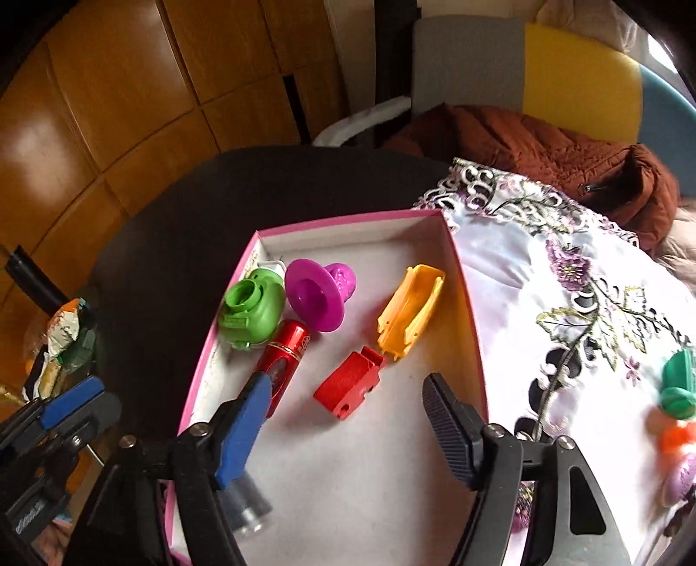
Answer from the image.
[request] Who's closer to the camera, the red cylinder at column 285, row 353 or the red block at column 349, row 385?
[reply] the red block
[request] Verify: the surface at column 222, row 258 has smaller depth from the camera than the surface at column 189, row 322. Return a boolean.
[reply] false
[request] For this image, determine the depth of the surface at column 372, row 291.
[reply] about 21.6 cm
